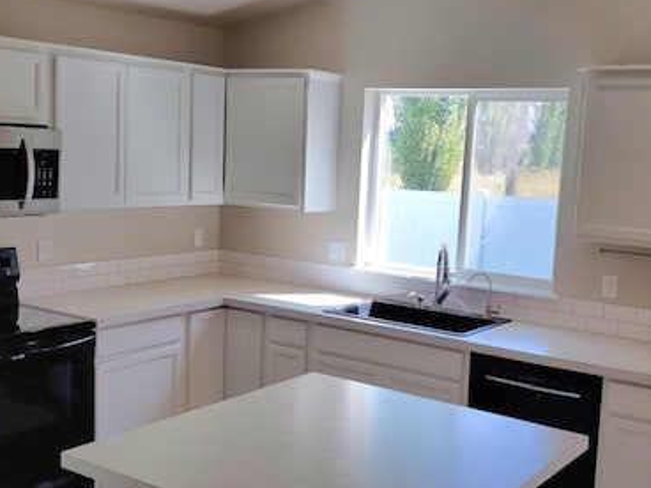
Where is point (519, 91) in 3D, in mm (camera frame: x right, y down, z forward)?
(923, -729, 4059)

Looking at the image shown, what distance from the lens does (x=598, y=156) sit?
135 inches

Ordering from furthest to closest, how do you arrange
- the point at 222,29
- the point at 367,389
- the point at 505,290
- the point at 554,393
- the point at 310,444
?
the point at 222,29 → the point at 505,290 → the point at 554,393 → the point at 367,389 → the point at 310,444

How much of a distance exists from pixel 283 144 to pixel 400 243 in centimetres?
81

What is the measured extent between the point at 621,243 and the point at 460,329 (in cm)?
91

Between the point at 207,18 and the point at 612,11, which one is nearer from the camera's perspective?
the point at 612,11

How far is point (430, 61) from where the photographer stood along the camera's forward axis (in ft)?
14.0

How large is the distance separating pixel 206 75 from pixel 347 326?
1.56 metres

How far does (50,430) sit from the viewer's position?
352 cm

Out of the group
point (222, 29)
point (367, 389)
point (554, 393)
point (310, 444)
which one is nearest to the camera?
point (310, 444)

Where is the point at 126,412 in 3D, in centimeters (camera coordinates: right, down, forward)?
(-90, 77, 392)

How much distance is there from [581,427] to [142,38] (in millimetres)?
2916

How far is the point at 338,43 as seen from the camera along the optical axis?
457cm

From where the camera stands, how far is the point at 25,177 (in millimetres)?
3585

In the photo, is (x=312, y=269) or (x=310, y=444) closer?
(x=310, y=444)

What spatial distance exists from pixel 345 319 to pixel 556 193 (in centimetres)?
115

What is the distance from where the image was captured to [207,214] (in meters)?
5.06

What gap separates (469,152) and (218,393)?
1765 millimetres

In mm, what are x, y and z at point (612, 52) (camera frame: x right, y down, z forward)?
(1258, -840, 3720)

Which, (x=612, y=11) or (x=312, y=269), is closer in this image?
(x=612, y=11)

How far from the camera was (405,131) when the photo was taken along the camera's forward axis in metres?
4.50

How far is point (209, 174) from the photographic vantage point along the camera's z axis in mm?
4587

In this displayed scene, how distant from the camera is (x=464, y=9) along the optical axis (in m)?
4.13
